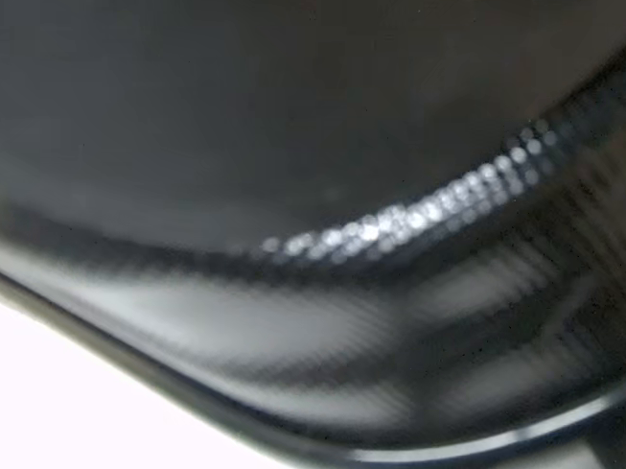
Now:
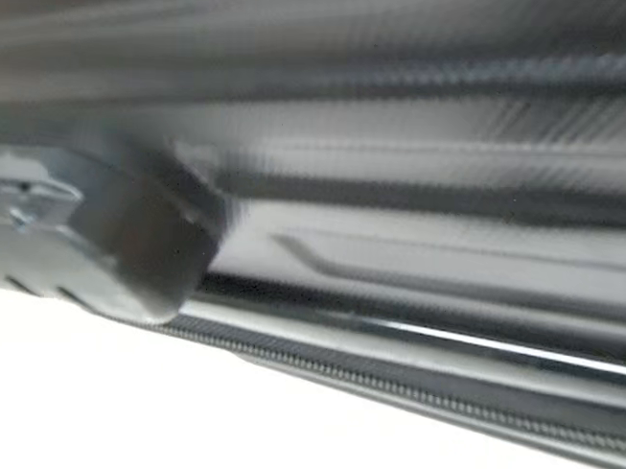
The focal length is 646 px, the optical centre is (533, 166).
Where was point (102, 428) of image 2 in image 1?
out of view
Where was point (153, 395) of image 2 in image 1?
out of view
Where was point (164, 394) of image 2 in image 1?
out of view
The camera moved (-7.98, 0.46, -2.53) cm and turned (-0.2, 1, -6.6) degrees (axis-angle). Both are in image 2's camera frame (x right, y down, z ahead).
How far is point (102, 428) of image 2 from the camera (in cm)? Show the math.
In image 1: out of view, so can't triangulate
Depth ≈ 28.2 cm
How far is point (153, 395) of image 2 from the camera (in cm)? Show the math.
In image 1: out of view, so can't triangulate
Depth ≈ 28.3 cm
